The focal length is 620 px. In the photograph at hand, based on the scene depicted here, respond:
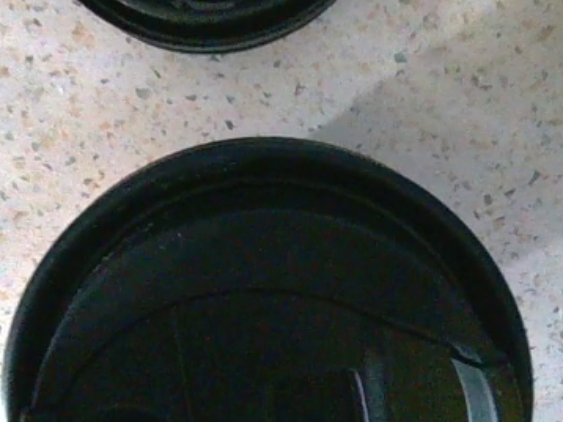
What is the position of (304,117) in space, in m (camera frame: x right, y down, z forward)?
(0.007, -0.028, 0.188)

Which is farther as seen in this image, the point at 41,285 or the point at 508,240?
the point at 508,240

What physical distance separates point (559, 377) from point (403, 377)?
13.7cm

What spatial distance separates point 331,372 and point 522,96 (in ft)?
0.442

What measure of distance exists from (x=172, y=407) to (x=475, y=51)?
14.6cm

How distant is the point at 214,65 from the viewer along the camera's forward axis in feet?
0.605

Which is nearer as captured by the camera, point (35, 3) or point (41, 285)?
point (41, 285)

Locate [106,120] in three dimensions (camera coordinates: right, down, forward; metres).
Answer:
(-0.053, -0.027, 0.184)

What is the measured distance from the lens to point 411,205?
0.094 metres

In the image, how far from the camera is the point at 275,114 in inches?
7.36

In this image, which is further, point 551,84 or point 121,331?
point 551,84

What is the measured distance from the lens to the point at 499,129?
0.627 feet

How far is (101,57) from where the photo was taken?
18.2cm

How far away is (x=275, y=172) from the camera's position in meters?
0.093

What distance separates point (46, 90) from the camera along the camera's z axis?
182 millimetres

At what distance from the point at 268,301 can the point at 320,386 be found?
15mm

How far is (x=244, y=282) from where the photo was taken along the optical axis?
3.35 inches

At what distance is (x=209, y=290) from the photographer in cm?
8.5

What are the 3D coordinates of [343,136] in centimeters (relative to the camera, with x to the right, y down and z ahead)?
(1.9, -2.3, 18.9)
